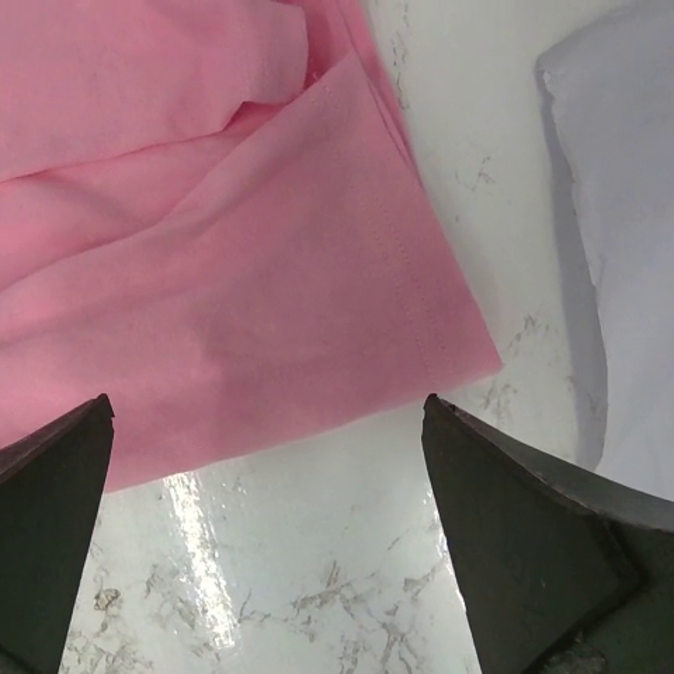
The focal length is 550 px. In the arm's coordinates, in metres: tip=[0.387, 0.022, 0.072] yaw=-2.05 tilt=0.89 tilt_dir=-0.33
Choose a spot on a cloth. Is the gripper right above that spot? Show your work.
Cloth: pixel (193, 235)
Spot straight below the gripper: (292, 395)
Offset right in the picture ≈ -0.038 m
Offset up in the picture ≈ 0.060 m
Picture right, in the arm's axes = (cos(yaw), sin(yaw)) = (cos(-2.05), sin(-2.05)) = (-0.461, -0.887)
Picture up, in the arm's axes = (-sin(yaw), cos(yaw)) = (0.887, -0.461)
Move = offset right × picture right + offset up × picture up = -0.038 × (-0.461, -0.887) + 0.060 × (0.887, -0.461) = (0.071, 0.006) m
New position = tip + move = (0.387, 0.022) + (0.071, 0.006) = (0.458, 0.028) m
Distance to move = √(0.071² + 0.006²) = 0.071 m
Lined up (within 0.02 m)? 0.071 ≥ 0.02, so no
